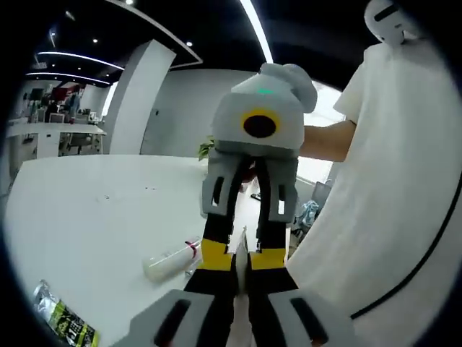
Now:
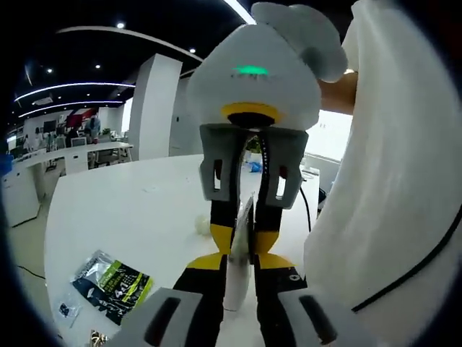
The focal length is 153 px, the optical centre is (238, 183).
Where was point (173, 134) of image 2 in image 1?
[150, 128]
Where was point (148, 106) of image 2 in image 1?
[130, 94]
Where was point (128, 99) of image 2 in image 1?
[115, 82]
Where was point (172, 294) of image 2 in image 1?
on the gripper
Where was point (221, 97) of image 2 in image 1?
moved
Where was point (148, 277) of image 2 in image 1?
[93, 331]
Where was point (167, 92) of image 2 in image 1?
[153, 82]
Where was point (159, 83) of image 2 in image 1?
[147, 71]
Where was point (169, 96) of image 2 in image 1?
[153, 87]
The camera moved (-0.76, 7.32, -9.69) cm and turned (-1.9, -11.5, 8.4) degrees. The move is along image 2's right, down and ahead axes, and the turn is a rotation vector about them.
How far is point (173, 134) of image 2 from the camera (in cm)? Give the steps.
In image 1: (150, 128)
Lens distortion: too large to triangulate
Depth ≈ 337.7 cm
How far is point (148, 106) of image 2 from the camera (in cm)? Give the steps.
In image 1: (130, 94)
Lens distortion: too large to triangulate
Depth ≈ 210.8 cm
